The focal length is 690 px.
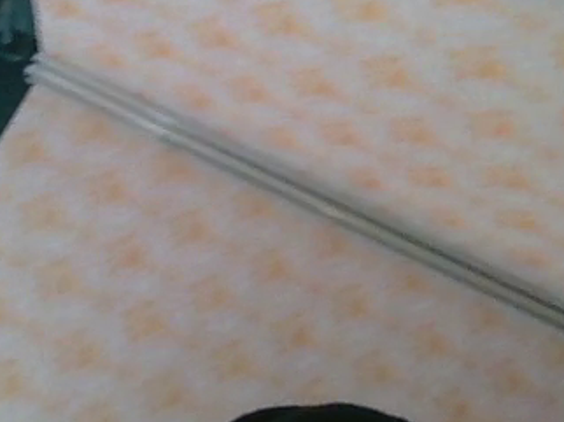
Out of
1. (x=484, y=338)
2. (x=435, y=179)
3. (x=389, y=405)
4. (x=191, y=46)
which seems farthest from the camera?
(x=484, y=338)

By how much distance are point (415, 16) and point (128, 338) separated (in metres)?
0.514

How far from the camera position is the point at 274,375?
892 mm

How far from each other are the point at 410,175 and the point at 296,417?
2.631 ft

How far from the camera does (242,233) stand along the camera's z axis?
94.3 centimetres

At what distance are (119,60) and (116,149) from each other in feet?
0.421

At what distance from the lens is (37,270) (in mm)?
858

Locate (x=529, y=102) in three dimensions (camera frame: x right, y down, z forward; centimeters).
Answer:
(23.4, -10.2, 67.7)

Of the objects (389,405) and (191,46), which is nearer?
(191,46)

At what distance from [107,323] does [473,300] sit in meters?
0.516

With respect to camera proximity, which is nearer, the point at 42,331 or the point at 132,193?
the point at 42,331

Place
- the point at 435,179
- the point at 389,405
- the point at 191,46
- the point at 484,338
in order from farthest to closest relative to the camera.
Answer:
the point at 484,338
the point at 389,405
the point at 435,179
the point at 191,46

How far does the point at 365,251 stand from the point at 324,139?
0.198 m

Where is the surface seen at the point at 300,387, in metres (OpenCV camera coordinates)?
(0.023, 0.232, 0.895)

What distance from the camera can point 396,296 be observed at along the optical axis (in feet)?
3.189

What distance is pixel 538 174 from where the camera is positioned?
30.45 inches

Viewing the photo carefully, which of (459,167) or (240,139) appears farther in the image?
(240,139)

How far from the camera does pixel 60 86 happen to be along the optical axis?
0.926m

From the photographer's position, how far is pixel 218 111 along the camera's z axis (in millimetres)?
896

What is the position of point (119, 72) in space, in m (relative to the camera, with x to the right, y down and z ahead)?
(-0.215, -0.182, 0.897)

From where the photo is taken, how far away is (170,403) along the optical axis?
2.774 feet

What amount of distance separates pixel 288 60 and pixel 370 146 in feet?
0.522

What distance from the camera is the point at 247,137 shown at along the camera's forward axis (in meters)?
0.930
